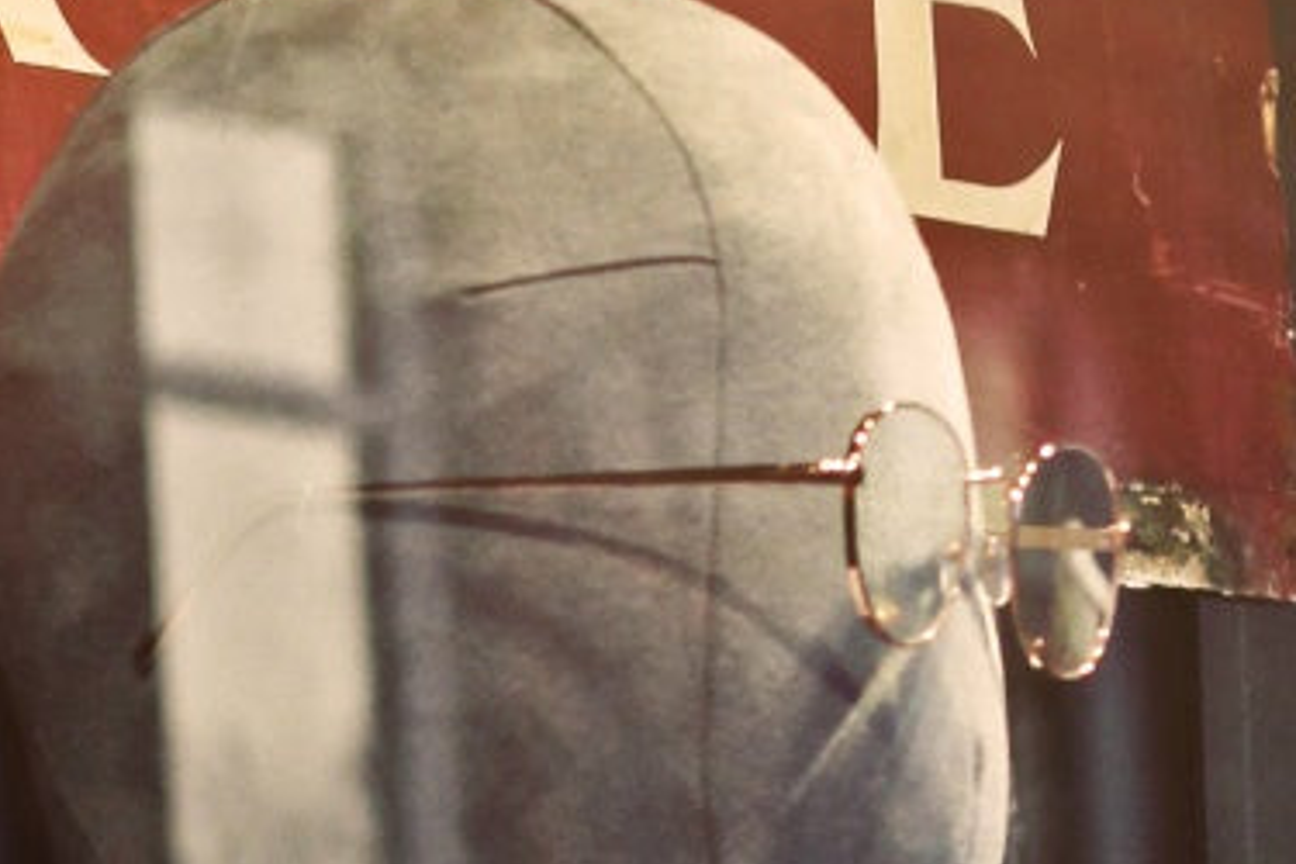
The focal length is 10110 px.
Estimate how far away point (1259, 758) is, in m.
2.306
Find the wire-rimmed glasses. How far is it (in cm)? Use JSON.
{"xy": [886, 527], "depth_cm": 183.3}
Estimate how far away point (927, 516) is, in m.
1.839
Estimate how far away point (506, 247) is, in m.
1.829
